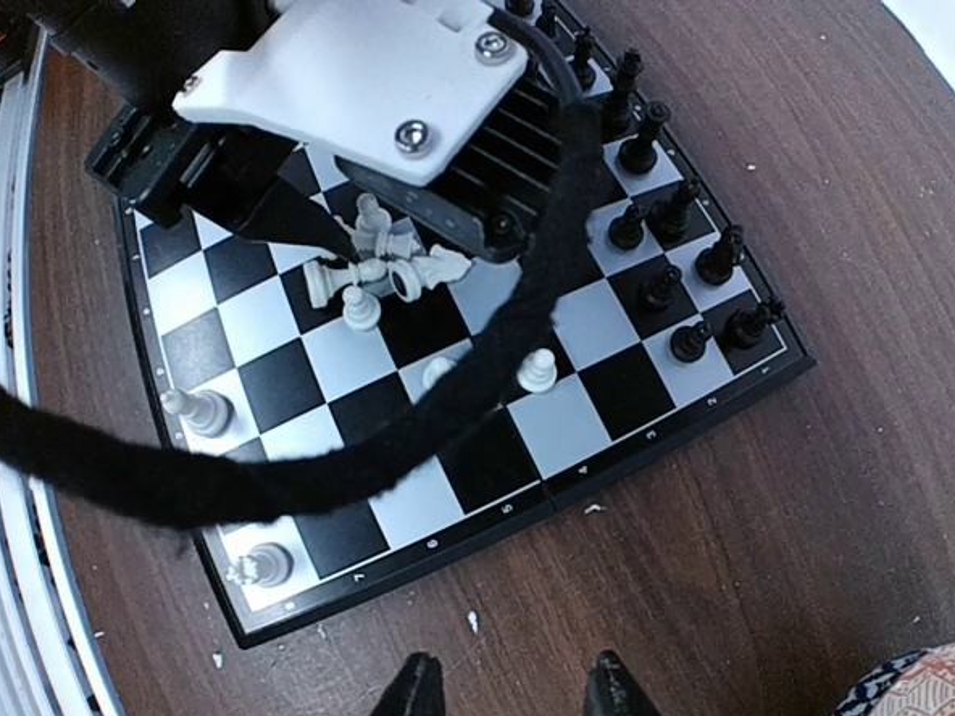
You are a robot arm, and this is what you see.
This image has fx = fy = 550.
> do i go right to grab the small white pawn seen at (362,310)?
no
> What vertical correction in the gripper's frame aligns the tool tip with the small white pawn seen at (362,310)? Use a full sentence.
For the arm to point straight at the small white pawn seen at (362,310), its up/down shift in gripper coordinates is 2.8 cm up.
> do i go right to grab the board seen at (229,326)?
no
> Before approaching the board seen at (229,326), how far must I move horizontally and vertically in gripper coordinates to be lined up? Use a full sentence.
To center the board seen at (229,326) on the tool axis, the gripper moves 12.1 cm left and 2.2 cm up.
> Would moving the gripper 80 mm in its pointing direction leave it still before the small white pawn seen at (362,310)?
yes
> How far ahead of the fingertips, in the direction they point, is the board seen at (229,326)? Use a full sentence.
The forward offset of the board seen at (229,326) from the gripper's fingertips along the tool axis is 14.5 cm.
